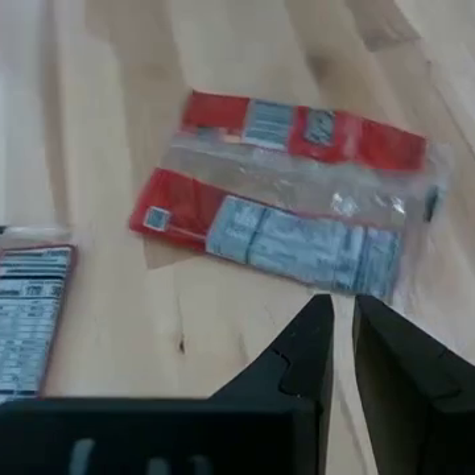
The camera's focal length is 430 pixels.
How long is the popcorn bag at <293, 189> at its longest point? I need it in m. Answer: Best guess, 0.177 metres.
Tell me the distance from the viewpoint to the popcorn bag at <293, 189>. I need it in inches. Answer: Its depth is about 10.6 inches.
